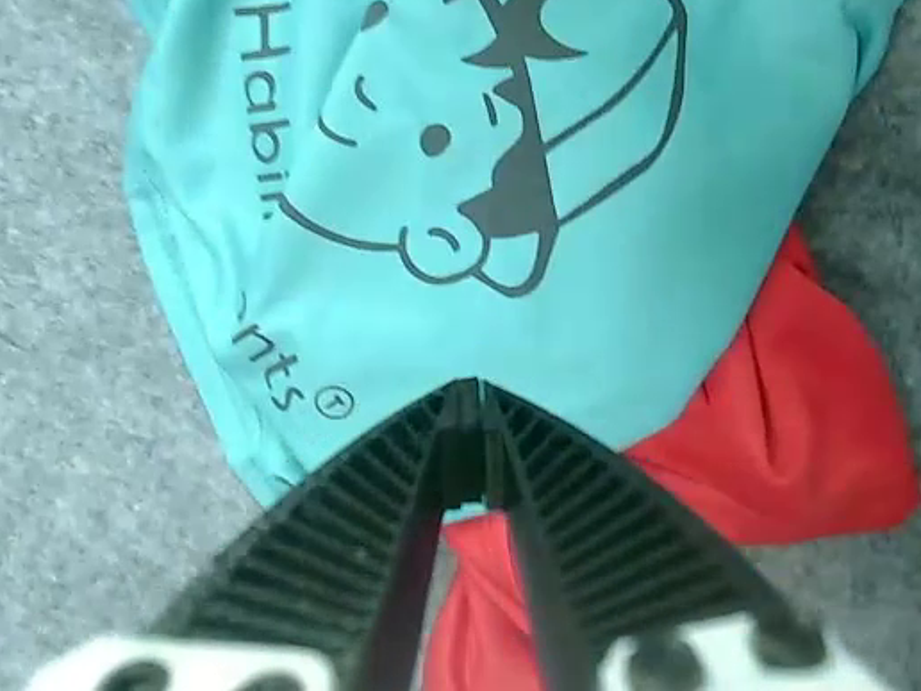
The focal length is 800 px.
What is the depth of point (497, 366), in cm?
22.8
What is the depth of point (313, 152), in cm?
23.3
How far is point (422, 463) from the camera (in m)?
0.108
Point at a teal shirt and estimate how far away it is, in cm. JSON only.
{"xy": [493, 100], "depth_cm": 22.7}
